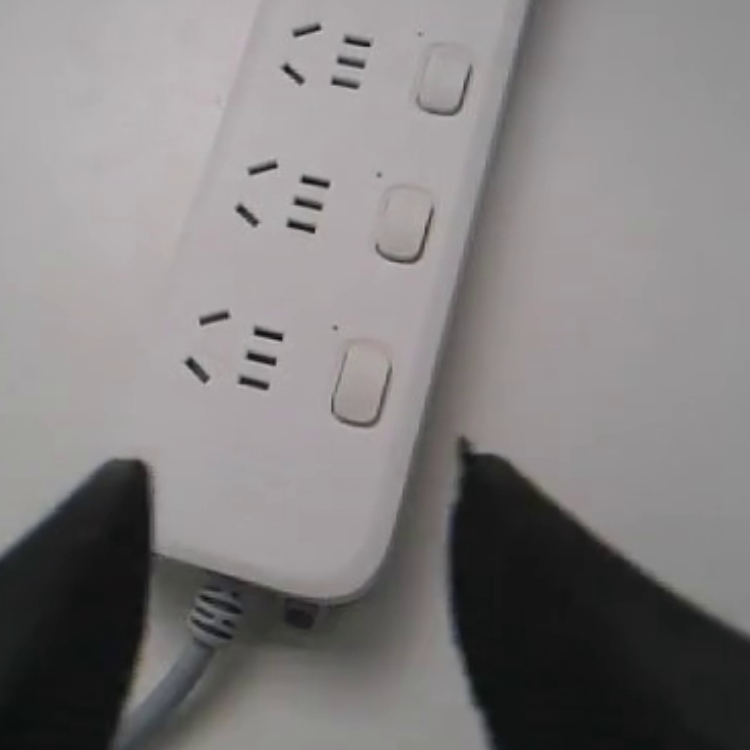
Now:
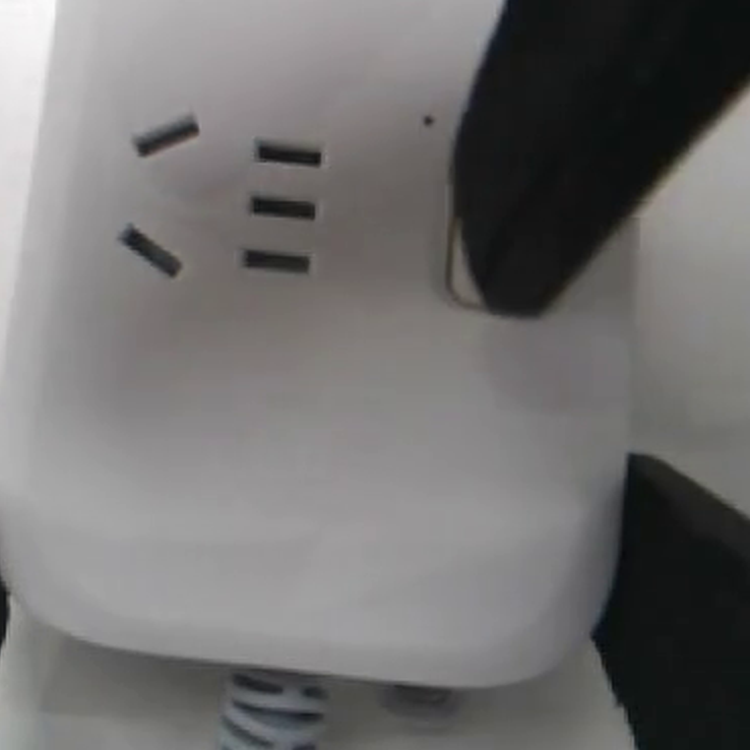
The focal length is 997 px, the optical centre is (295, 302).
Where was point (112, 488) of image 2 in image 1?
[199, 475]
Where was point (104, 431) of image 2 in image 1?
[198, 448]
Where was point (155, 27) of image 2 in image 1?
[243, 267]
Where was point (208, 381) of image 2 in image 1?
[248, 430]
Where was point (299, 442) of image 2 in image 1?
[286, 463]
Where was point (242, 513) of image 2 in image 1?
[256, 493]
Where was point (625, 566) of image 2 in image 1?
on the gripper
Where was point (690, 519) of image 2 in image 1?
on the gripper
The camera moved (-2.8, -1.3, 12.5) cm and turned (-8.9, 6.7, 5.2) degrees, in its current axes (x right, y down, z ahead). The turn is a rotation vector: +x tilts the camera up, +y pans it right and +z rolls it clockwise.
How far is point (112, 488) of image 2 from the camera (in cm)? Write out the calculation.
In image 1: (199, 475)
Lens distortion: small
Without the rotation = (199, 475) rotated by (8.9, -6.7, -5.2) degrees = (91, 333)
Parallax in y = 333 - 488 = -155 px
Pixels from centre = 333 - 302 = 31 px
Depth = (focal length × move down - pixels from centre × move ahead) / parallax = (997 × (-1.3) - 31 × 12.5) / (-155) = (-1296.1 - 387.5) / (-155) = -1683.6 / (-155) = 10.9 cm
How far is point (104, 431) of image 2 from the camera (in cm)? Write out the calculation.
In image 1: (198, 448)
Lens distortion: small
Without the rotation = (198, 448) rotated by (8.9, -6.7, -5.2) degrees = (87, 307)
Parallax in y = 307 - 431 = -124 px
Pixels from centre = 307 - 302 = 5 px
Depth = (focal length × move down - pixels from centre × move ahead) / parallax = (997 × (-1.3) - 5 × 12.5) / (-124) = (-1296.1 - 62.5) / (-124) = -1358.6 / (-124) = 11.0 cm
